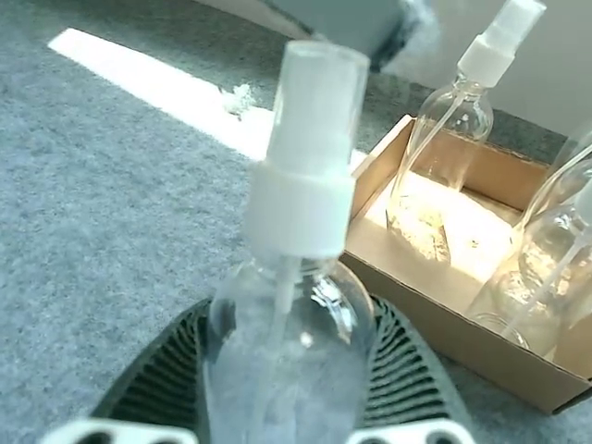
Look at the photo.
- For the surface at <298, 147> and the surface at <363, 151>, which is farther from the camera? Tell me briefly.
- The surface at <363, 151> lies farther out.
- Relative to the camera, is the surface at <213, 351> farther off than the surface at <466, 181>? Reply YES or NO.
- NO
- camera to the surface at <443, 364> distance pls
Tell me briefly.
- Estimated at 8.6 in.
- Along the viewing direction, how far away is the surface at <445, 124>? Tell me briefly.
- Estimated at 9.3 in.
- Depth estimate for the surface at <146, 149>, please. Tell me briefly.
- 12.6 in.
